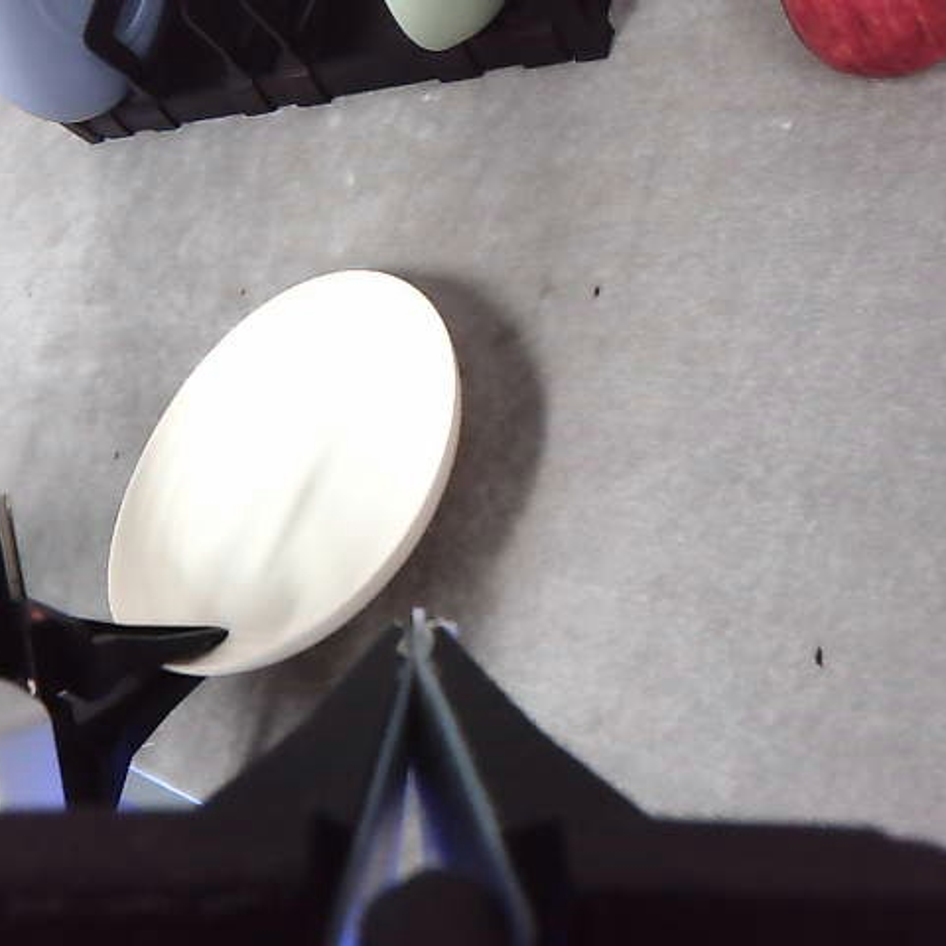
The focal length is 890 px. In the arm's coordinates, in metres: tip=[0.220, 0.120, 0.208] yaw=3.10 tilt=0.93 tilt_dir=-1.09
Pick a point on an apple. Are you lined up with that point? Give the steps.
Apple: pixel (868, 38)
Where the gripper would land if it went straight down: (760, 754)
Error right in the image ≈ 0.075 m
Error up in the image ≈ 0.215 m
Image right, in the arm's axes = (cos(yaw), sin(yaw)) = (cos(3.10), sin(3.10)) = (-0.999, 0.042)
Image up, in the arm's axes = (-sin(yaw), cos(yaw)) = (-0.042, -0.999)
Move = error right · image right + error up · image up = 0.075 · (-0.999, 0.042) + 0.215 · (-0.042, -0.999) = (-0.084, -0.212) m
New position = tip + move = (0.220, 0.120) + (-0.084, -0.212) = (0.136, -0.092) m
Distance to move = √((-0.084)² + (-0.212)²) = 0.228 m
Lined up (within 0.02 m)? 0.228 ≥ 0.02, so no
